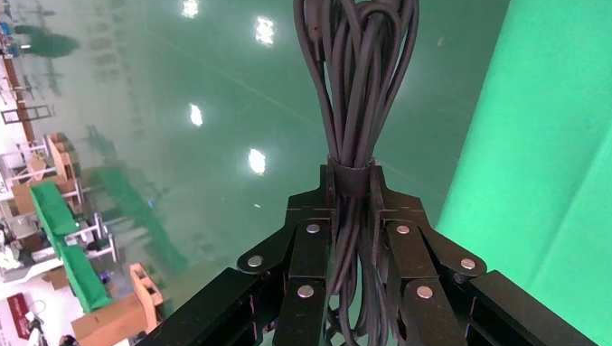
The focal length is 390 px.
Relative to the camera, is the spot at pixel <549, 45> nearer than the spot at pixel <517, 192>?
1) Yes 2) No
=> 1
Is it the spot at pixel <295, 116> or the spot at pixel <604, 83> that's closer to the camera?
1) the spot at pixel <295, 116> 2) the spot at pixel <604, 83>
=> 2
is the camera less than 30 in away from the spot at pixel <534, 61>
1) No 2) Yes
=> 2
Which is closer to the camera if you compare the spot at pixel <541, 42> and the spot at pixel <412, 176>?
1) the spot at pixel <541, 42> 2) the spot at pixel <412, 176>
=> 1
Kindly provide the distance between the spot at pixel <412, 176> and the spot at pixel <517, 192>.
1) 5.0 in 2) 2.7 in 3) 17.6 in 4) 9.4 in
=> 1
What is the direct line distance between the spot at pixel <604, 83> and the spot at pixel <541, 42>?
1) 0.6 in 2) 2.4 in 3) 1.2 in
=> 2
